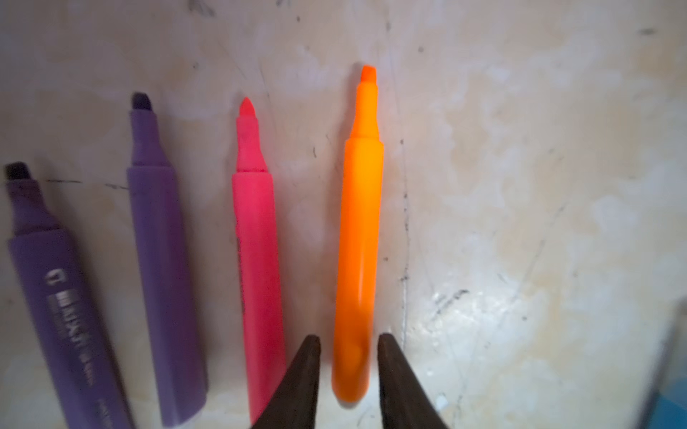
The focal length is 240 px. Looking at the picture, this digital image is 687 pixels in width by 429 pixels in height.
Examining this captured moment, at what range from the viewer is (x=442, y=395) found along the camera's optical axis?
10.8 centimetres

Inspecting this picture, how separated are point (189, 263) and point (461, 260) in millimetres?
116

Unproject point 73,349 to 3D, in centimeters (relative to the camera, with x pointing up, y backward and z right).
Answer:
(-5.0, -9.4, -10.7)

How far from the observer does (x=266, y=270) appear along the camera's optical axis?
3.66 inches

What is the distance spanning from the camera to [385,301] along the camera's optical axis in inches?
4.11

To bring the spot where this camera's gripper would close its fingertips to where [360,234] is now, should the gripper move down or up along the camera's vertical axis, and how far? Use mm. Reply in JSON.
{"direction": "up", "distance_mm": 43}

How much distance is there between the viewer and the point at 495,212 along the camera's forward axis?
0.335ft

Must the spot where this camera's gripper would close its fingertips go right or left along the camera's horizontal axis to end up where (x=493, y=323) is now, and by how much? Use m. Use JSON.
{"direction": "right", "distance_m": 0.064}

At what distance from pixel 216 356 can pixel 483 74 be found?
15.9cm

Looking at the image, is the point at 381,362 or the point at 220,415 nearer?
the point at 381,362

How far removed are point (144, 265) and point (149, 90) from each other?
6.5cm

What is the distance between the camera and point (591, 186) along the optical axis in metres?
0.10

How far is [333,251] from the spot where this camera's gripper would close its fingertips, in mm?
36

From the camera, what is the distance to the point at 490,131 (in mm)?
100

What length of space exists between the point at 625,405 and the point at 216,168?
0.21 meters

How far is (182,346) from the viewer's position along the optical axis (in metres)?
0.10

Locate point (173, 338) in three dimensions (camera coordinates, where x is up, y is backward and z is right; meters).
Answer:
(-0.046, -0.094, -0.068)

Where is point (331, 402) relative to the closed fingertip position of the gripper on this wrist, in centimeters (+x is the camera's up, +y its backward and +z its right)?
(-2.9, -1.2, -0.7)

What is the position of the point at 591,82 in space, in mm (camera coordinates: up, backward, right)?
(50, -99, 100)

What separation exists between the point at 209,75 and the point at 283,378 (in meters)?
0.11

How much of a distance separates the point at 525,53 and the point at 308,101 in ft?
0.29

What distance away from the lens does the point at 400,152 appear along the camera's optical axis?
0.327 feet

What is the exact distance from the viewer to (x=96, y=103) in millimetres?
97
